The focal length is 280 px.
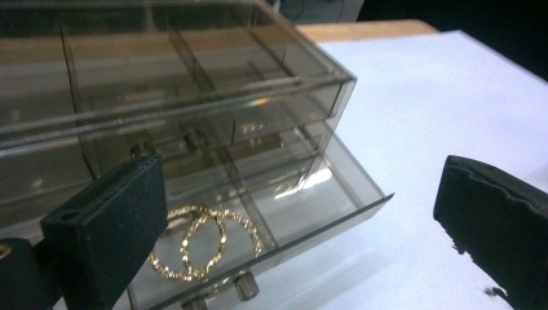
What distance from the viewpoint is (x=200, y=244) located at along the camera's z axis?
195 millimetres

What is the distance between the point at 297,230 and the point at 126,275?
161 mm

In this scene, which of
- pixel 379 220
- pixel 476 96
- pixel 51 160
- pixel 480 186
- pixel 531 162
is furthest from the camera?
pixel 476 96

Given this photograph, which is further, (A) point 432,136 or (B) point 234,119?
(A) point 432,136

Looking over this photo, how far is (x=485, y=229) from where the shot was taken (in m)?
0.070

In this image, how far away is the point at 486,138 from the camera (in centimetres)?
34.2

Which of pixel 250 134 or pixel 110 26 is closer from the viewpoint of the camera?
pixel 250 134

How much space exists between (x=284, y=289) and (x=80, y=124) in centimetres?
15.2

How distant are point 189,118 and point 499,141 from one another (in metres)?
0.382

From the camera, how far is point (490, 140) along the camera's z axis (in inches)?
13.46

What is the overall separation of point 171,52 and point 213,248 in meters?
0.150

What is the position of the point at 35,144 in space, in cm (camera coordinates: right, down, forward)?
(-9.0, -0.4, 10.4)

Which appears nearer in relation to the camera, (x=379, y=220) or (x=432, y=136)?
(x=379, y=220)

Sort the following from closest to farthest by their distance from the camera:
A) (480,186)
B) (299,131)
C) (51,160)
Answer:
(480,186)
(51,160)
(299,131)

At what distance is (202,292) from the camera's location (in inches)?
4.94

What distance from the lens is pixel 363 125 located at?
0.318 meters

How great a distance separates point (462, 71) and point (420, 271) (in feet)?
1.268

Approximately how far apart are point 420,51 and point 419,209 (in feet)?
1.142

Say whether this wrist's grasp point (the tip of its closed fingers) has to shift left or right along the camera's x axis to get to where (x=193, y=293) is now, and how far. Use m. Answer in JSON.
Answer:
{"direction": "left", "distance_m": 0.045}

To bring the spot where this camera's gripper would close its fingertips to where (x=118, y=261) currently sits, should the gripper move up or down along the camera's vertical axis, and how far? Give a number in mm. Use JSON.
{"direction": "down", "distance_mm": 18}

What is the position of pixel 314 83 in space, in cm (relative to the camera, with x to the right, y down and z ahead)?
(2.4, -4.2, 16.4)

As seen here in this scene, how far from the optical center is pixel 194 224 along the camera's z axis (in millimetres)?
162

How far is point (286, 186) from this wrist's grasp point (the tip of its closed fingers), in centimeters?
12.9

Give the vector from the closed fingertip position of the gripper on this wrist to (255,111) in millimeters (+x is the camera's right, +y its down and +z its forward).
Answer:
(-20, -31, 40)

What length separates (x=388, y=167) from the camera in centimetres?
28.0

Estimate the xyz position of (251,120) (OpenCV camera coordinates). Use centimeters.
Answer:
(-1.3, -1.9, 15.7)

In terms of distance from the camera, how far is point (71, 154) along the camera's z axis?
116 millimetres
